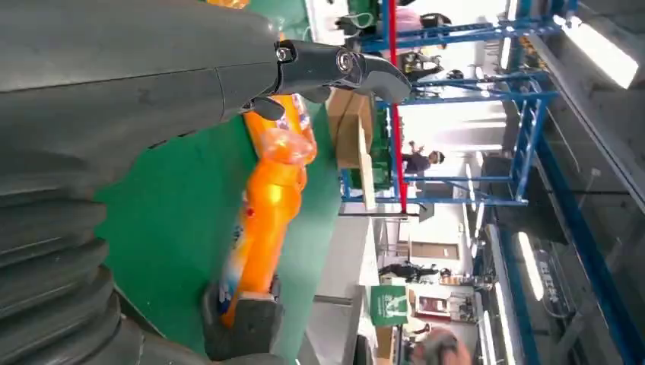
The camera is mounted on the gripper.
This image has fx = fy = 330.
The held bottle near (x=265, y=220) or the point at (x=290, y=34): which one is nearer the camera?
The held bottle near (x=265, y=220).
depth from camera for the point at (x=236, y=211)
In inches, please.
20.9 in.
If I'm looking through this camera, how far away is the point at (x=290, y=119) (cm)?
57.5 cm.
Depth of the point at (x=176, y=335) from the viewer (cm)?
40.7 cm.
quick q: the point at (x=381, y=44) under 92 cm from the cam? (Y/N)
N.
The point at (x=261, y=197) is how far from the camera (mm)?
461 mm.
